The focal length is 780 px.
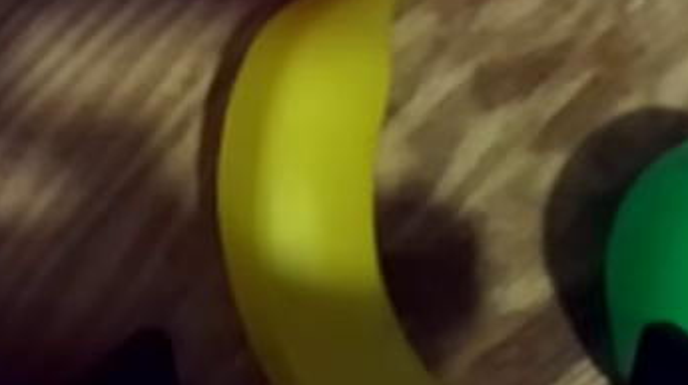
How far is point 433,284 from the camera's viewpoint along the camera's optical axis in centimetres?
20.3

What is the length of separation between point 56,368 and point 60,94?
69mm

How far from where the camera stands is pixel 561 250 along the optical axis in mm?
208

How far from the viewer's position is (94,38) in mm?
173

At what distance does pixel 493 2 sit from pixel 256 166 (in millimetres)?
78

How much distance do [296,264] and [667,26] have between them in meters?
0.12

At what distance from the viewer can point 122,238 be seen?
183 millimetres

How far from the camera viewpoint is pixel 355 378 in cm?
16.4

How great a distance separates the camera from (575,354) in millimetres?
215

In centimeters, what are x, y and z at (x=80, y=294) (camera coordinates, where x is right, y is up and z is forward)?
(-6.6, -2.5, 18.3)

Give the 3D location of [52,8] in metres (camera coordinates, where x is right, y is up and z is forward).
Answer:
(-0.068, 0.043, 0.168)

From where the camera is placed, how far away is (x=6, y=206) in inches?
6.87

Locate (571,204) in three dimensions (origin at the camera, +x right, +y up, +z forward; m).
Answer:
(0.062, -0.003, 0.205)

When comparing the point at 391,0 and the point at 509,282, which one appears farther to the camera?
the point at 509,282

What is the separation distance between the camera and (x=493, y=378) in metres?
0.21

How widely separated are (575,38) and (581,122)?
0.075 ft

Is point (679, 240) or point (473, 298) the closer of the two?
point (679, 240)

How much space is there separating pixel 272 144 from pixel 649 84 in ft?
0.36

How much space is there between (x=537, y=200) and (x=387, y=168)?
4.3cm

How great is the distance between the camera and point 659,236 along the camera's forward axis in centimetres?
16.8
